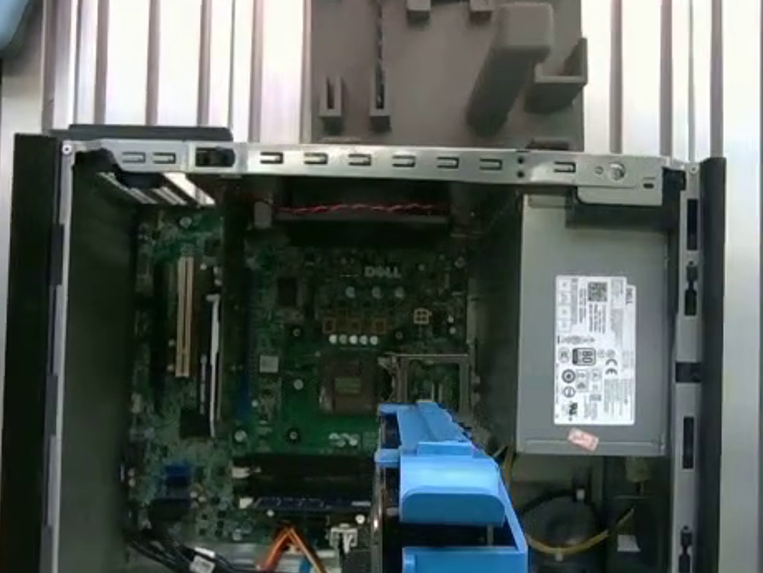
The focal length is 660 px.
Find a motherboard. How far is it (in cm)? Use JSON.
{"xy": [277, 338], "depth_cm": 48.2}
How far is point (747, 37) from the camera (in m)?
0.514
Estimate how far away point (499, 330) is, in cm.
39.6
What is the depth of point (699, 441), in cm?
33.3
